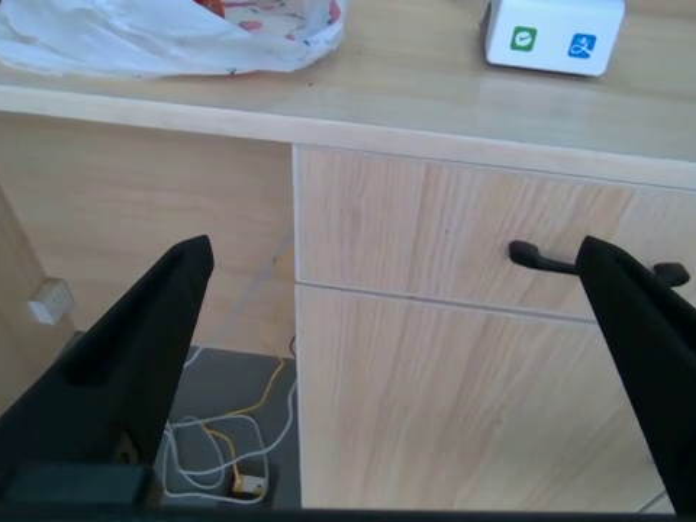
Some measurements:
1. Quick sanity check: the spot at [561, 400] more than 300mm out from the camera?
yes
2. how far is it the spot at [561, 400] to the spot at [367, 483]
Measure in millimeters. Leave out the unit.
308
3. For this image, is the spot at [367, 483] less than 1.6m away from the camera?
yes
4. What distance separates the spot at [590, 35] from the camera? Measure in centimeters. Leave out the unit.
35.6
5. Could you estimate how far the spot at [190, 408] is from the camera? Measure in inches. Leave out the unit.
45.3
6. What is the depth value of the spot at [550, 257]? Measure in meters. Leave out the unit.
0.339
